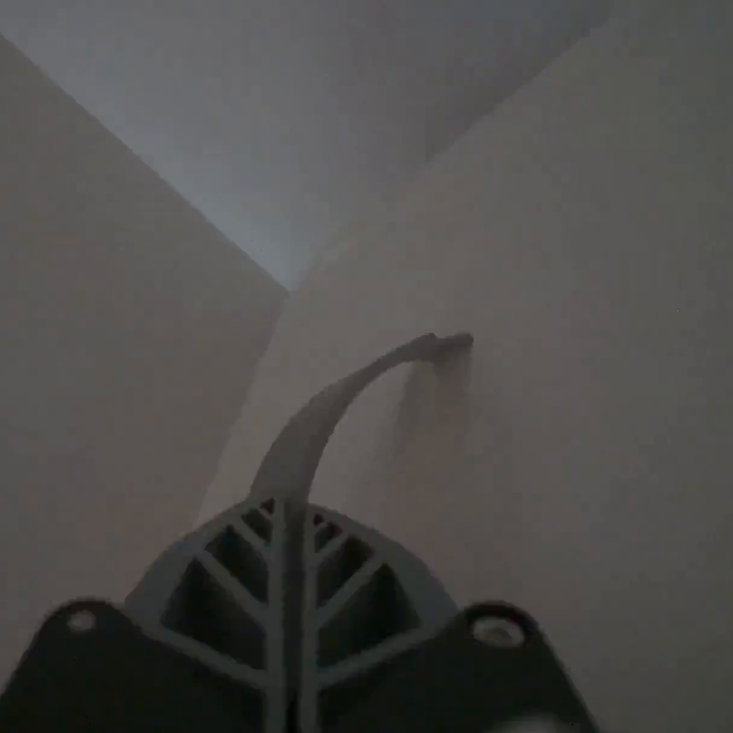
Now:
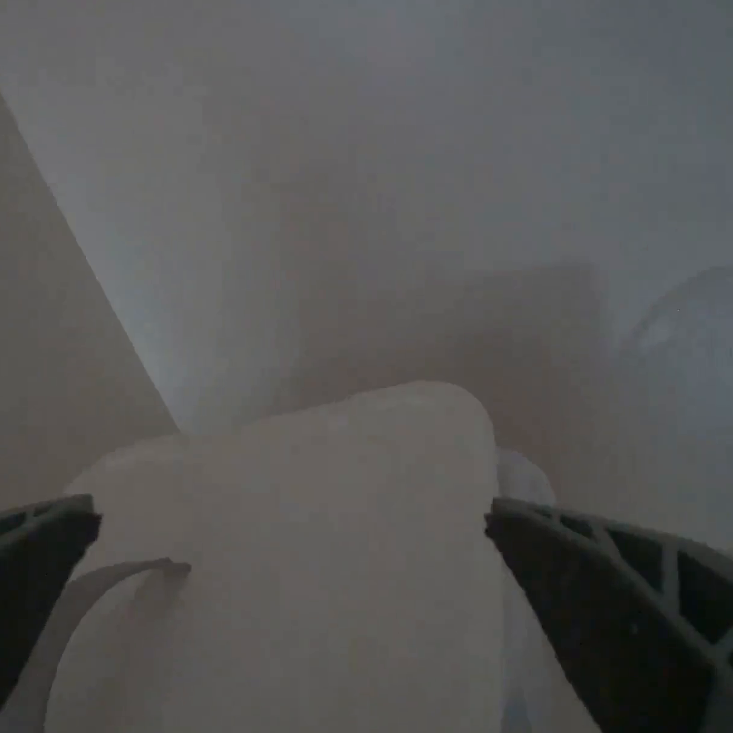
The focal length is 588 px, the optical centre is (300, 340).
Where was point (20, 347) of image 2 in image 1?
[133, 289]
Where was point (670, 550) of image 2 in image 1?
on the gripper
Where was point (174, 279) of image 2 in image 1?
[264, 152]
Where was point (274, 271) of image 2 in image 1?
[381, 90]
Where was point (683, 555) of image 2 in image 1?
on the gripper
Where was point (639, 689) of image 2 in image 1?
on the gripper
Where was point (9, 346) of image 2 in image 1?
[122, 293]
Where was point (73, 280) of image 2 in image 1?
[154, 200]
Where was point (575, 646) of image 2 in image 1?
on the gripper
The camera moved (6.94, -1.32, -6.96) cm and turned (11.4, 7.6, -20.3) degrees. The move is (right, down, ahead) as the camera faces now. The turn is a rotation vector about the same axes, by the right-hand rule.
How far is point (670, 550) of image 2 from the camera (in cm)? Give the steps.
Match in image 1: it moves with the camera, so can't triangulate
Estimated depth ≈ 7.5 cm
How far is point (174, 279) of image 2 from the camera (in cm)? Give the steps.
Match in image 1: (264, 152)
Lens distortion: small
Corrected for the turn = (264, 152) rotated by (-11.4, -7.6, 20.3) degrees = (235, 257)
Shift in x = 235 - 174 = 61 px
Pixels from centre = 235 - 300 = -65 px
Depth = (focal length × move right - pixels from centre × move ahead) / shift = (588 × 6.94 - (-65) × (-6.96)) / 61 = (4080.72 - 452.4) / 61 = 3628.32 / 61 = 59.5 cm
